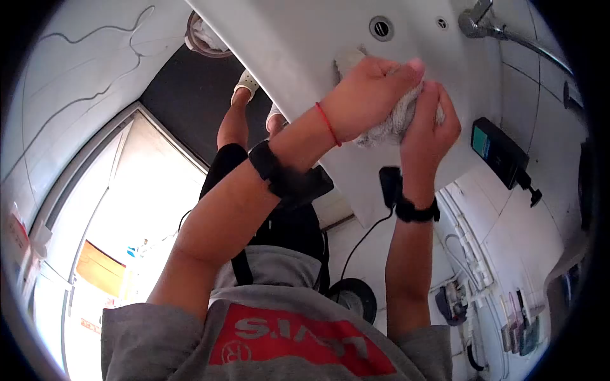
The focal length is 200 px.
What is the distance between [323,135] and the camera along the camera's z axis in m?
0.181

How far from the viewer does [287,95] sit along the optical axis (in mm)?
248

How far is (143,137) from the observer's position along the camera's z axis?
96.1 cm

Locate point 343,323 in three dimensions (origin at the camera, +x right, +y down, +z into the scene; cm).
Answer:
(6.2, 18.3, 21.2)

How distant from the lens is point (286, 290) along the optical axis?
29.7 centimetres

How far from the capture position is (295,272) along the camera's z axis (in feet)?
1.296

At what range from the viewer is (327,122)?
6.75 inches

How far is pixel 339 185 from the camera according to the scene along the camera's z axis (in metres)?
0.392

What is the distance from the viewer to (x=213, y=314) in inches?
7.25

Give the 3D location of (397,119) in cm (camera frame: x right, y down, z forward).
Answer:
(10.0, -6.8, 16.9)

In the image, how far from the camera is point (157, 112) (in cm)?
94.4
